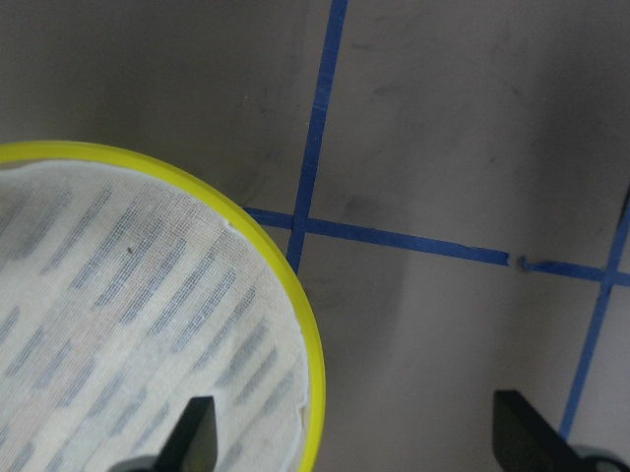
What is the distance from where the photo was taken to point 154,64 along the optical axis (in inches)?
11.06

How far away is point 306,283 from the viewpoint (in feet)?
1.033

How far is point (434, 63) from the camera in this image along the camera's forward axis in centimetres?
30.2

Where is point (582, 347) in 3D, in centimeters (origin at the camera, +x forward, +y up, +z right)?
(35.0, -8.9, 20.2)

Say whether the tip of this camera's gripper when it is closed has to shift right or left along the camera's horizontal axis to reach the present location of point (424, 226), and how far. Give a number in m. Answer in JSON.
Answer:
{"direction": "right", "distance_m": 0.062}

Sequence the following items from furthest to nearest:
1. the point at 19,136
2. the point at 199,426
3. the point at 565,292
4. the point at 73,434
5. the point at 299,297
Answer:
the point at 565,292
the point at 19,136
the point at 73,434
the point at 299,297
the point at 199,426

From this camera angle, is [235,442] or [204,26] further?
[204,26]

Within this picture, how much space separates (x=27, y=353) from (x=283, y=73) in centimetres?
21.1

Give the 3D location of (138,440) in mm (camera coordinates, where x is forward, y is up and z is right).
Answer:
(226, -103, -91)

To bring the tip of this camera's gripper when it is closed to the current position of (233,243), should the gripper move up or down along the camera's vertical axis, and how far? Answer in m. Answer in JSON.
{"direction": "up", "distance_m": 0.055}

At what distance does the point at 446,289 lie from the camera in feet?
1.079

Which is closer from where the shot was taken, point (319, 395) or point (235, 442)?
point (319, 395)

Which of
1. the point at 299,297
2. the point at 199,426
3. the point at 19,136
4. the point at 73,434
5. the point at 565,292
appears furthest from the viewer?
the point at 565,292

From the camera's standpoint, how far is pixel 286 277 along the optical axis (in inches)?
7.57

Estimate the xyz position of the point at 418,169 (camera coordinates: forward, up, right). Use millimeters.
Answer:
(312, 44, 67)

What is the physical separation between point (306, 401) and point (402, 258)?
0.447ft

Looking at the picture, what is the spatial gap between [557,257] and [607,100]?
0.382 ft

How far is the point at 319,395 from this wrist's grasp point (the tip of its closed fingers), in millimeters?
47

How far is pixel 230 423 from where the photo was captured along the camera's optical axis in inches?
9.08

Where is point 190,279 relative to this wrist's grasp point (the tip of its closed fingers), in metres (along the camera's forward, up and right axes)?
(0.061, 0.037, -0.074)

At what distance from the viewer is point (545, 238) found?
33.2cm

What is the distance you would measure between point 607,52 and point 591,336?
20.9 centimetres

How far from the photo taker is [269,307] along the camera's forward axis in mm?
226

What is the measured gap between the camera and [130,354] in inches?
8.71

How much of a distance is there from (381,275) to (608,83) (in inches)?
8.30

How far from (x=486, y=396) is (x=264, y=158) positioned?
244 millimetres
